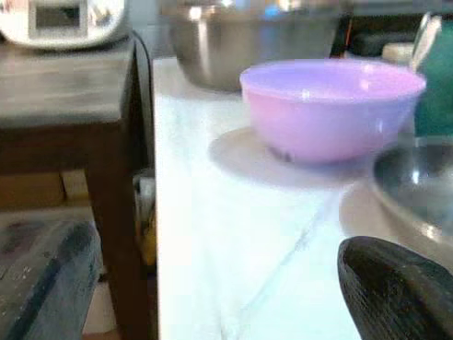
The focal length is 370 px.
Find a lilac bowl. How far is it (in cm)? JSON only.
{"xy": [319, 111], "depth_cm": 25.4}
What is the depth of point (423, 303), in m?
0.067
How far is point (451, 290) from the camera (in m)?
0.068
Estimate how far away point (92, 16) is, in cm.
76.2
